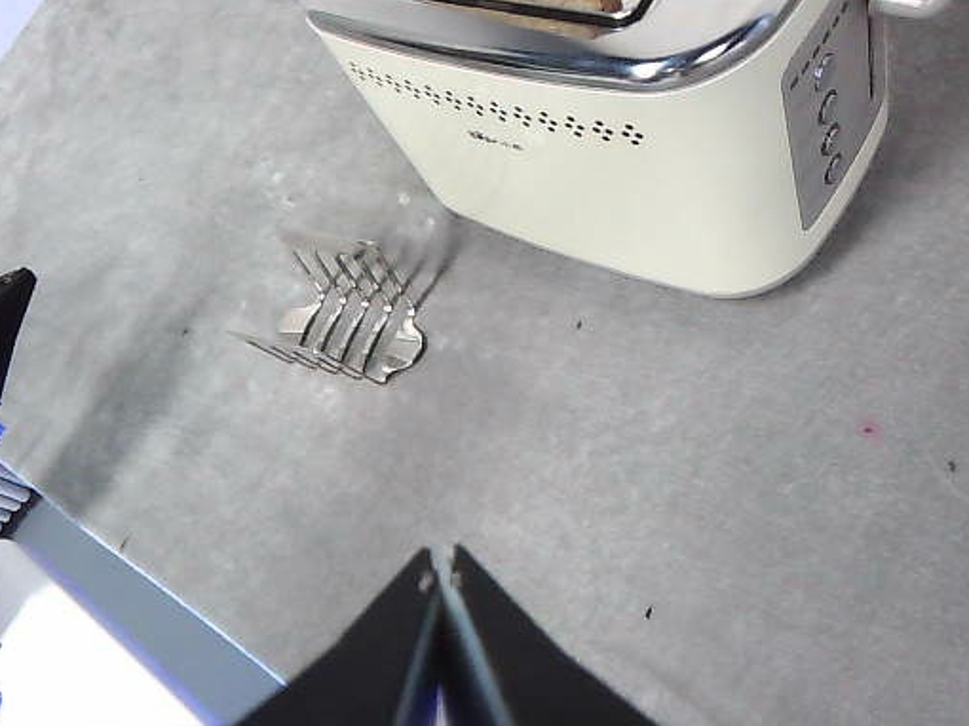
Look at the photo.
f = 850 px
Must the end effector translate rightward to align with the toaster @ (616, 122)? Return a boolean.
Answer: true
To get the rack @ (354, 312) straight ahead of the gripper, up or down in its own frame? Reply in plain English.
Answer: In the gripper's frame, pointing straight at the rack @ (354, 312) requires the gripper to move down.
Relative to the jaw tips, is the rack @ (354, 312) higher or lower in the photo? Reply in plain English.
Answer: The rack @ (354, 312) is higher in the photo.
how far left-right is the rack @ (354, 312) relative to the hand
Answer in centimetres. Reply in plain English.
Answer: The lateral shift required before the jaws line up with the rack @ (354, 312) is 5.7 cm to the left.
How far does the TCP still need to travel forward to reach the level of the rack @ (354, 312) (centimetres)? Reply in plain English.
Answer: The gripper's remaining advance to be level with the rack @ (354, 312) is 42.9 cm.
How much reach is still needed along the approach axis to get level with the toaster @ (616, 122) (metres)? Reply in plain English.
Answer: Along the tool axis, the toaster @ (616, 122) sits beyond the tool tip by 0.245 m.
